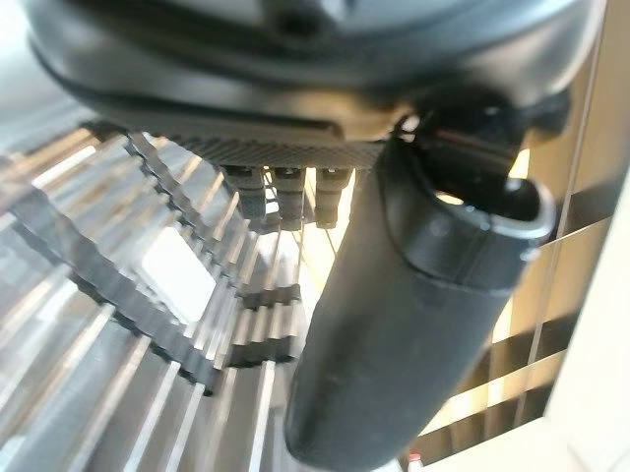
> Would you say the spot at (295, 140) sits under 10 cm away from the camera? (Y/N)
Y
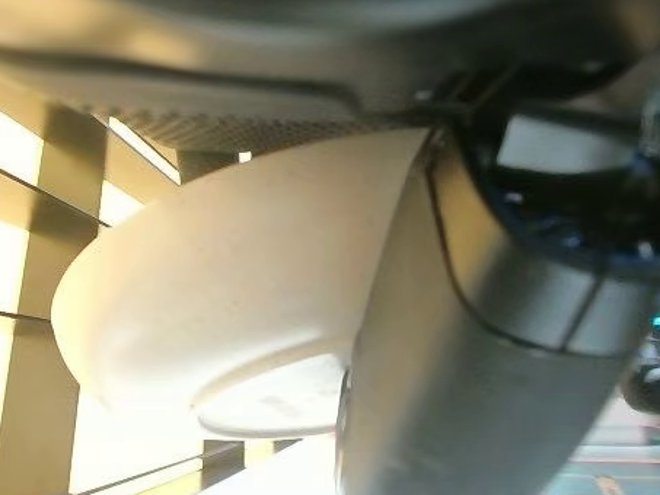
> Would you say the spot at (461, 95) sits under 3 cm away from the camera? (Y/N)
N
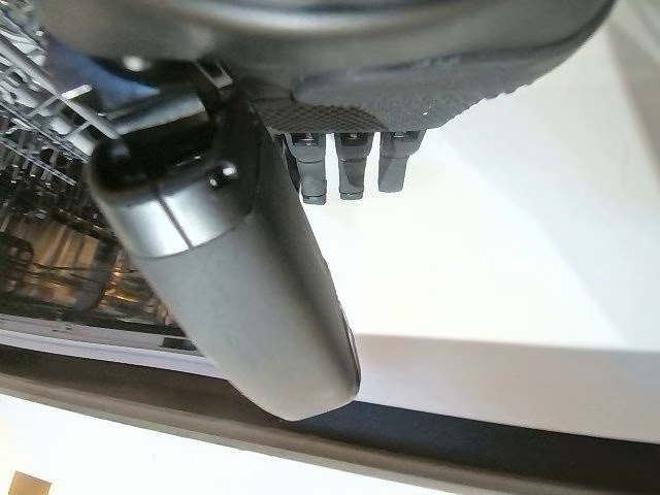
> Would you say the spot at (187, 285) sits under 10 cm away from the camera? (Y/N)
Y
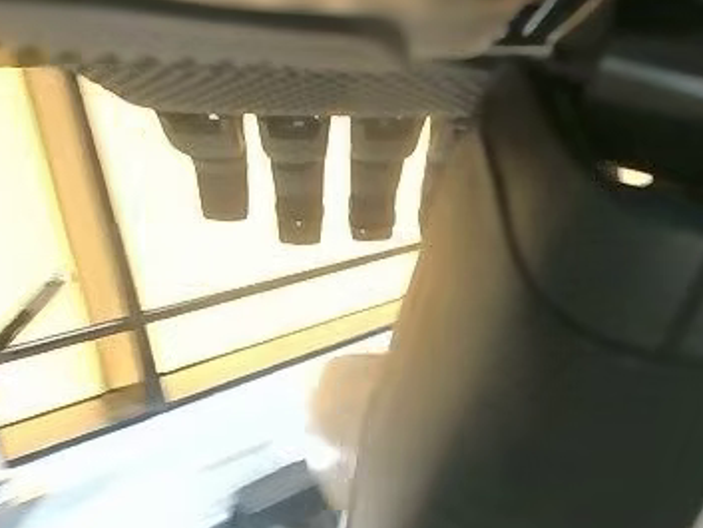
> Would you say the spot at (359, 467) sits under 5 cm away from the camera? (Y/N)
N
